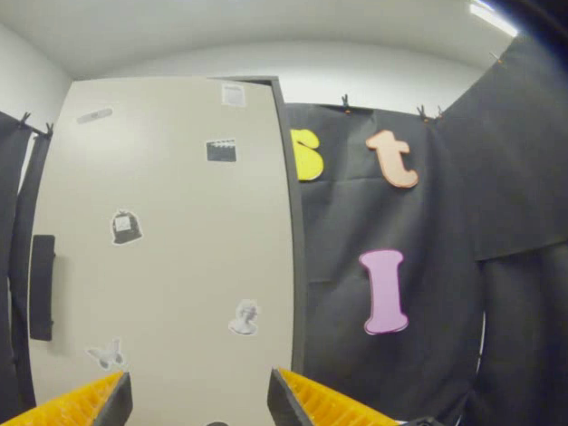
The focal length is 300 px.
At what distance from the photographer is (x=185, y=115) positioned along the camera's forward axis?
423 mm

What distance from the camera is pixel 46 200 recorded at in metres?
0.301

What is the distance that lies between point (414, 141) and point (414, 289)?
0.662 m

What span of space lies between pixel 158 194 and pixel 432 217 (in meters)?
0.927

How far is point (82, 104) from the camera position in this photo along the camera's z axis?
1.220ft

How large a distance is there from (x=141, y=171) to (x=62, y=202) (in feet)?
0.406

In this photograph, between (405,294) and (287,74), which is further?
(287,74)

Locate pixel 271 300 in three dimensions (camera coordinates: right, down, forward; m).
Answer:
(-0.013, 0.128, 0.361)

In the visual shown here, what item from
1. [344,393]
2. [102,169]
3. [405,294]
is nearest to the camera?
[102,169]

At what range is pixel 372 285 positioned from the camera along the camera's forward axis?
859mm

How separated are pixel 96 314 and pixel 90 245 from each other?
0.105m

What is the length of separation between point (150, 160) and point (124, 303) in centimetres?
22.9

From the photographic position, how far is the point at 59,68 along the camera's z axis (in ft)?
4.886

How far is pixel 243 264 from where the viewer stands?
36.7cm

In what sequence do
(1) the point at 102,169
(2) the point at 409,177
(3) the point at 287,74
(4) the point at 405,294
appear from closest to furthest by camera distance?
(1) the point at 102,169
(4) the point at 405,294
(2) the point at 409,177
(3) the point at 287,74

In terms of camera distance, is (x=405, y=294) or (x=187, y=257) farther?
(x=405, y=294)

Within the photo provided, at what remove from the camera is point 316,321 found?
79.9cm

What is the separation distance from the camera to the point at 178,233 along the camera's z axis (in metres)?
0.354

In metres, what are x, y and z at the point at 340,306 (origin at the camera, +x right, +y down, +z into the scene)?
(0.183, 0.307, 0.825)

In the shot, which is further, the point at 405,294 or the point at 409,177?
the point at 409,177

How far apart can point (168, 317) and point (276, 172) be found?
0.907 ft

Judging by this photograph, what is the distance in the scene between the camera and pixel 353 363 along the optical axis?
0.756 meters

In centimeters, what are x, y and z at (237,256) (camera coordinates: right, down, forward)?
(-6.0, 6.3, 36.8)
